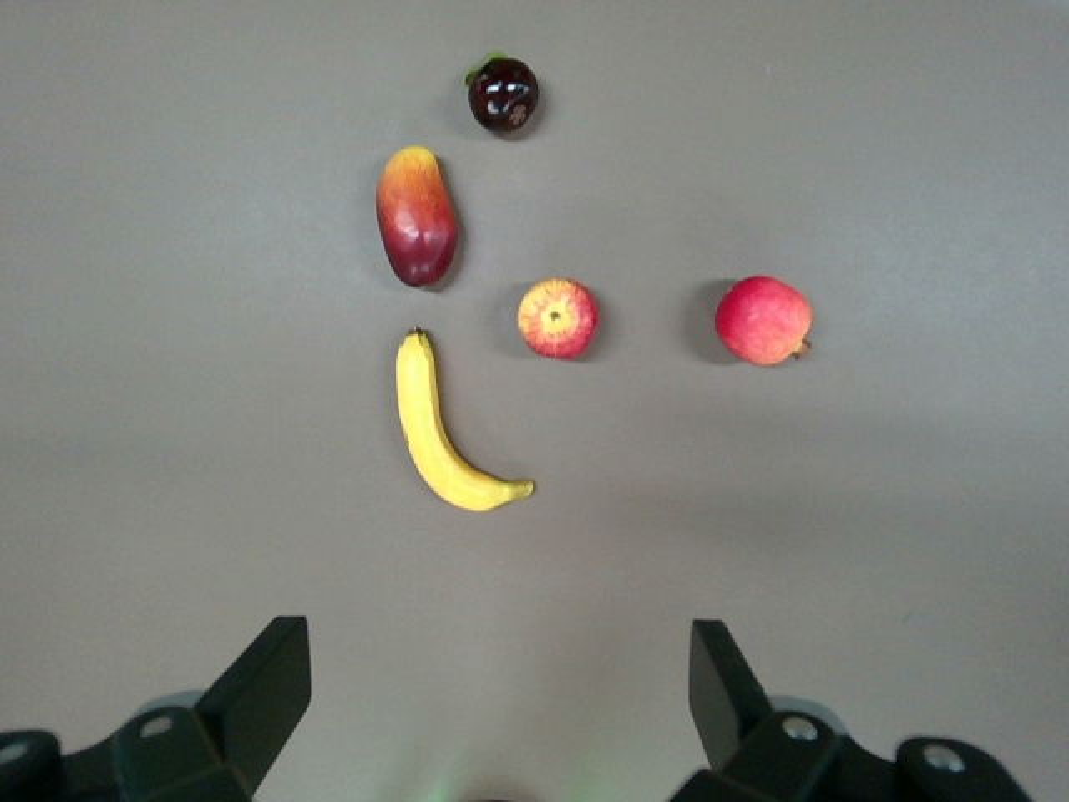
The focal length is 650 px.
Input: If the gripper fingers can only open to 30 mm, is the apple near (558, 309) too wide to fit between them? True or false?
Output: true
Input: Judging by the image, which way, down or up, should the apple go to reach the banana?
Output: down
